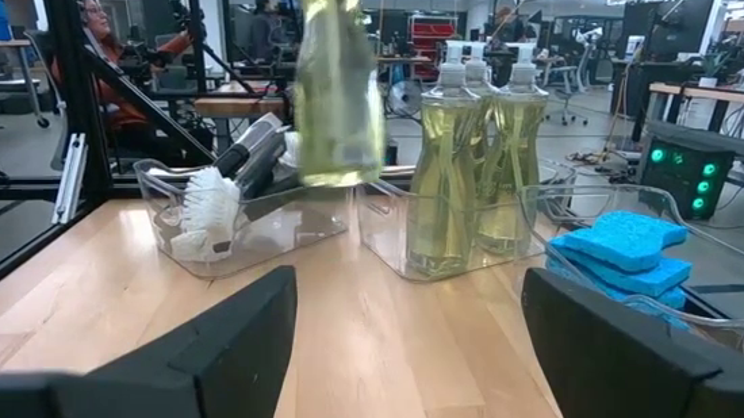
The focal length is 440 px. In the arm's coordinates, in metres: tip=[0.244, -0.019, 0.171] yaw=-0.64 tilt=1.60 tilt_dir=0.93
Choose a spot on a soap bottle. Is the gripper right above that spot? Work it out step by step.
Soap bottle: pixel (441, 206)
Going straight down, the gripper lands: below the image
Gap right in the image: about 0.072 m
Gap up in the image: about 0.365 m
Image right, in the arm's axes = (cos(yaw), sin(yaw)) = (cos(-0.64), sin(-0.64)) = (0.802, -0.597)
Image up, in the arm's axes = (-sin(yaw), cos(yaw)) = (0.597, 0.802)
Move = gap right * image right + gap up * image up = 0.072 * (0.802, -0.597) + 0.365 * (0.597, 0.802) = (0.276, 0.250) m
Target = tip + move = (0.244, -0.019) + (0.276, 0.250) = (0.520, 0.231) m
Length of the move = sqrt(0.276^2 + 0.250^2) = 0.372 m
Lined up (within 0.02 m)? 0.372 >= 0.02, so no
